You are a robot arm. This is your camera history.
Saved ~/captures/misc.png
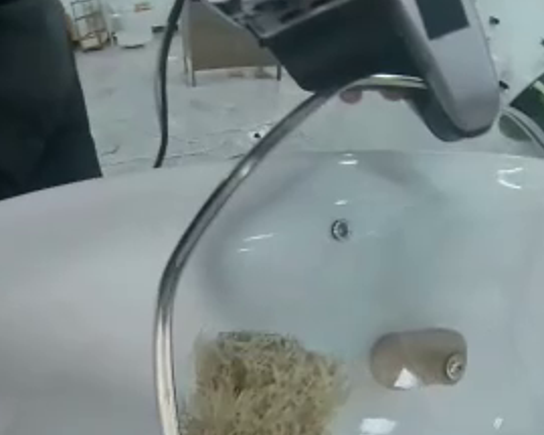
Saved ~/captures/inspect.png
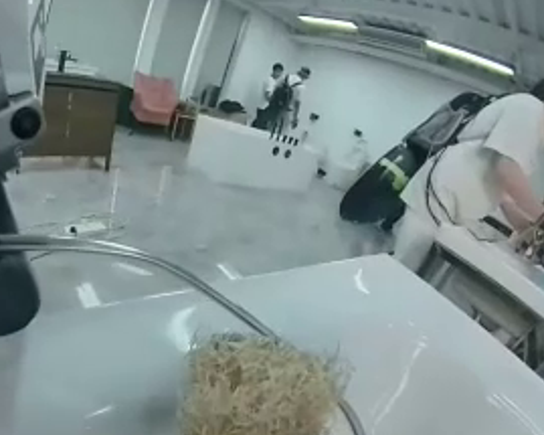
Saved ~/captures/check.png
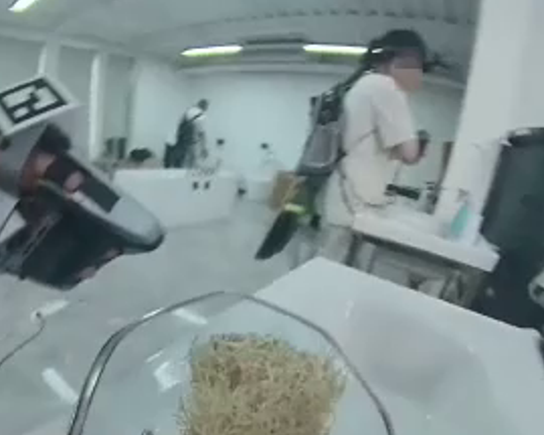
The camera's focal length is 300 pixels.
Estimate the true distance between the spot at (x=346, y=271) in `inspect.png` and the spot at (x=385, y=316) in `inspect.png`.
0.055 m
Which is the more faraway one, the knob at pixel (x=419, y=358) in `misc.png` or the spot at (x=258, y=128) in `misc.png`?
The spot at (x=258, y=128) in `misc.png` is the farther one.
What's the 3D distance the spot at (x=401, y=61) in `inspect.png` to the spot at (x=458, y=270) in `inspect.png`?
5.243 m or so.
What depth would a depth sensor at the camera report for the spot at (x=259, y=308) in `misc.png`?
Somewhere near 0.148 m.
